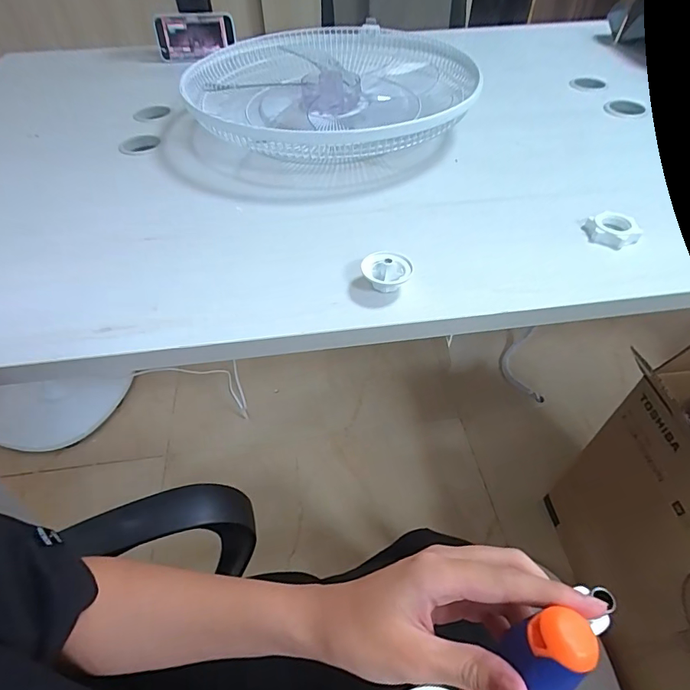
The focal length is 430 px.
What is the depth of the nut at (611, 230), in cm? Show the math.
Endpoints: (584, 221), (639, 238)
Real size ≈ 6.6 cm
Size in the image = √((639 - 584)² + (238 - 221)²) = 58 px
Depth = focal length · real size / size in the image = 430 · 6.6 / 58 = 48.9 cm
